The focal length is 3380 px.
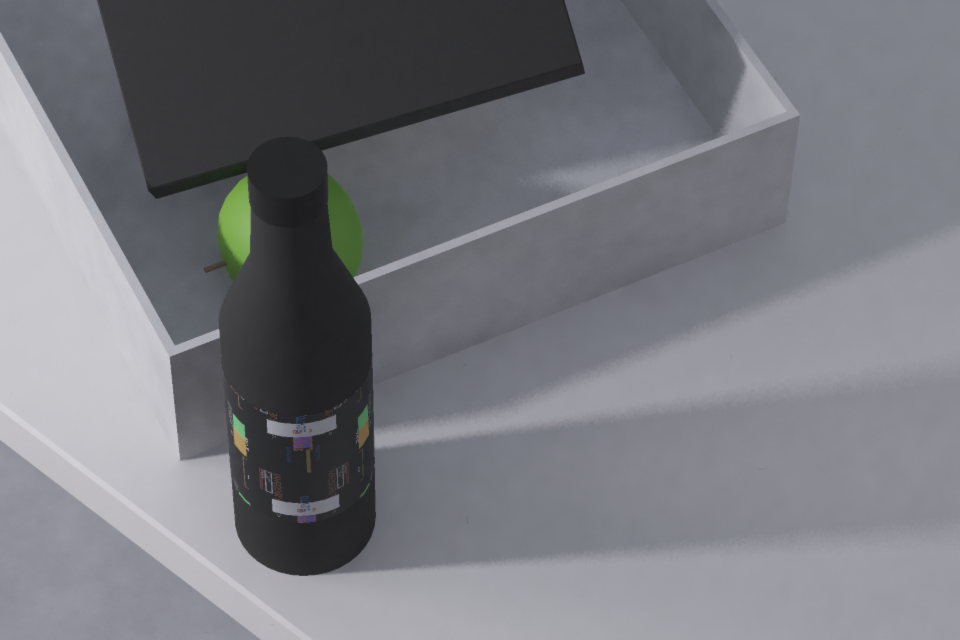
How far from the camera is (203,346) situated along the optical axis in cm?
140.1

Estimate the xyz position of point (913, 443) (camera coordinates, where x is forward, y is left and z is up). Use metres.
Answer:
(1.465, -0.188, -0.054)

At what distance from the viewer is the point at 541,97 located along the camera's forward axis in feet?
5.18

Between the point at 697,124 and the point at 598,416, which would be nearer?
the point at 598,416

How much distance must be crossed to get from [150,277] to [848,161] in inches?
12.83

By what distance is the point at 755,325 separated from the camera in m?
1.50

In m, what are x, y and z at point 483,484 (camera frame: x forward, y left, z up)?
(1.449, -0.002, -0.071)

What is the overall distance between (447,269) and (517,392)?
0.07 m

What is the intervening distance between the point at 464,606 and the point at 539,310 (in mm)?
154

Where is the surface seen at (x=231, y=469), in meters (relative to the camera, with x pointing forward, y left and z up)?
(1.396, 0.103, -0.062)

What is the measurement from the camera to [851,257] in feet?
5.01

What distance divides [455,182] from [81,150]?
6.81 inches

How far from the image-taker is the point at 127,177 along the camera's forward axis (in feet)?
5.08

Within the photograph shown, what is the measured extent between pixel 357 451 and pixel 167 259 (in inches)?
7.59

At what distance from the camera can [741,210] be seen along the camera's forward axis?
151.4 centimetres

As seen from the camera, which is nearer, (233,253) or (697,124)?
(233,253)

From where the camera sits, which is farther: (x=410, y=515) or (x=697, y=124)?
(x=697, y=124)

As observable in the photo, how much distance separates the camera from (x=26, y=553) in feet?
7.84

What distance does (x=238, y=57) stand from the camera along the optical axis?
1477 mm

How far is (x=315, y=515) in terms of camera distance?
4.544 ft

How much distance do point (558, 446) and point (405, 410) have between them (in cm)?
6.9
